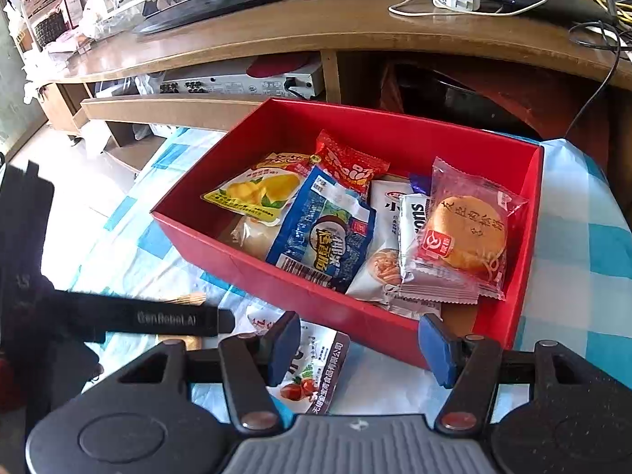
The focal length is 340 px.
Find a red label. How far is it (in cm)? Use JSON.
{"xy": [437, 244], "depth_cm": 20.6}
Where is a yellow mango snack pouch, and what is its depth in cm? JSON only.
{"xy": [260, 193], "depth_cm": 26.5}
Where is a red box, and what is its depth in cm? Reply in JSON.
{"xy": [283, 125], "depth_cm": 35.0}
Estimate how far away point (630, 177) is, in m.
0.347
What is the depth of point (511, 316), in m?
0.164
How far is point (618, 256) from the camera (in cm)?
23.7
